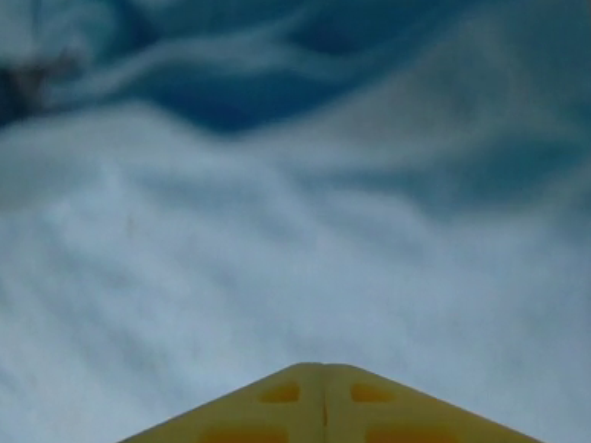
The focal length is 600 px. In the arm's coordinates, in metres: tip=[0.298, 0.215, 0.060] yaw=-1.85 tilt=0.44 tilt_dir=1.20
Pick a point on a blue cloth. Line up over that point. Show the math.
Blue cloth: pixel (214, 93)
Going straight down, the gripper lands at: (413, 251)
Gap right in the picture ≈ -0.047 m
Gap up in the picture ≈ 0.031 m
Picture right, in the arm's axes = (cos(yaw), sin(yaw)) = (cos(-1.85), sin(-1.85)) = (-0.276, -0.961)
Picture up, in the arm's axes = (-sin(yaw), cos(yaw)) = (0.961, -0.276)
Move = gap right × picture right + gap up × picture up = -0.047 × (-0.276, -0.961) + 0.031 × (0.961, -0.276) = (0.043, 0.037) m
Goal = tip + move = (0.298, 0.215) + (0.043, 0.037) = (0.341, 0.252) m
Distance to move = √(0.043² + 0.037²) = 0.057 m
Lined up to begin with (within 0.02 m)? 0.057 ≥ 0.02, so no
